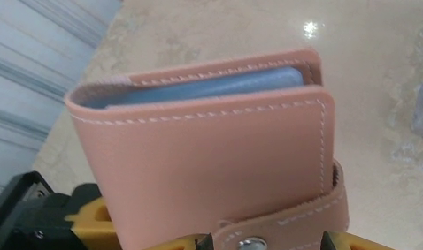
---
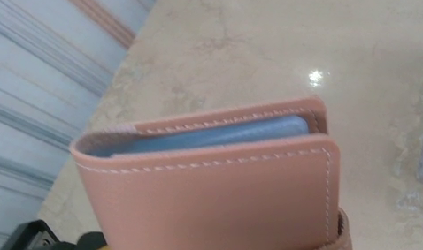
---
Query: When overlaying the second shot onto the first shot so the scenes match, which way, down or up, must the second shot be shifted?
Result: Up.
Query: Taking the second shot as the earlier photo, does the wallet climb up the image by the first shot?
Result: Yes.
